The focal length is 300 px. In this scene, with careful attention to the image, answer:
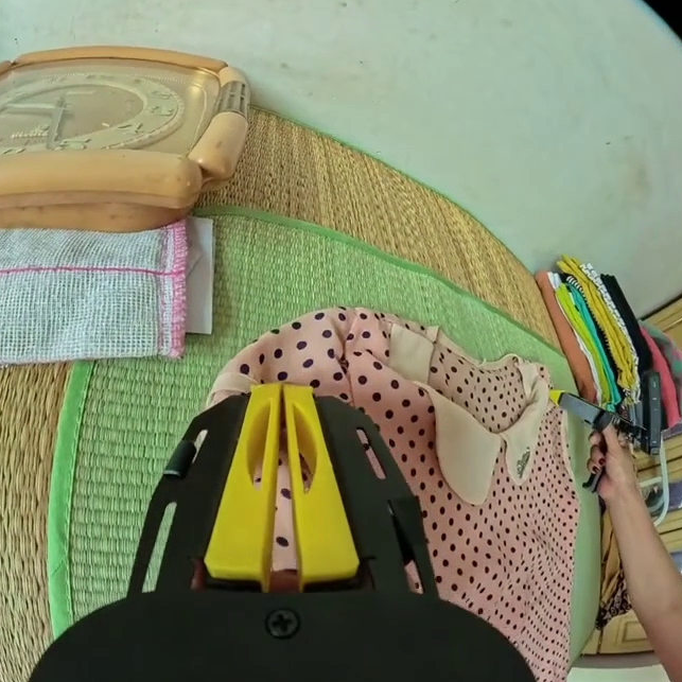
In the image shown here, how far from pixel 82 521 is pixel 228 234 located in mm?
360

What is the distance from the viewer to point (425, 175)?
2.702 ft

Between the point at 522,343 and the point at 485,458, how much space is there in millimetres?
457

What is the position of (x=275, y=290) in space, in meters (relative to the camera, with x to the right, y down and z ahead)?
(-0.080, -0.065, 0.364)

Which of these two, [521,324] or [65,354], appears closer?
[65,354]

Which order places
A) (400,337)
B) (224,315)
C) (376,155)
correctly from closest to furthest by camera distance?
(224,315)
(400,337)
(376,155)

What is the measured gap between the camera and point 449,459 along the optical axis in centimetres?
38.4

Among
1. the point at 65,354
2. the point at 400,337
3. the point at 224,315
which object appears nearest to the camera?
the point at 65,354

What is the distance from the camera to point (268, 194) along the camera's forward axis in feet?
1.472

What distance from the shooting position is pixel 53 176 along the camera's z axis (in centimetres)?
15.7

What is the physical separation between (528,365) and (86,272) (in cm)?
85.6

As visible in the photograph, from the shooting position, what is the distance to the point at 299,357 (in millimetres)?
317

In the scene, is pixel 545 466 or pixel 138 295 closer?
pixel 138 295

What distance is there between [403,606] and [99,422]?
0.870 feet

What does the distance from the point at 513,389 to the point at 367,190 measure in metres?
0.528

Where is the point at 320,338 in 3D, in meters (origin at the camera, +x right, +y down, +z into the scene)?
(-0.022, -0.003, 0.336)

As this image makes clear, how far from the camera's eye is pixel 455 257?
716mm

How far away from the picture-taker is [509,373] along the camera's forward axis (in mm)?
619

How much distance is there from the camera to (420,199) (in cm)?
77.0

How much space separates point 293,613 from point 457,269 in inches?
29.24

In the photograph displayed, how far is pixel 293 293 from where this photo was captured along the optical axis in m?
0.377

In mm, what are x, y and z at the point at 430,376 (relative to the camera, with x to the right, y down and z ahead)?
(135, 49, 443)

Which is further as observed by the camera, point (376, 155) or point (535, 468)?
point (376, 155)
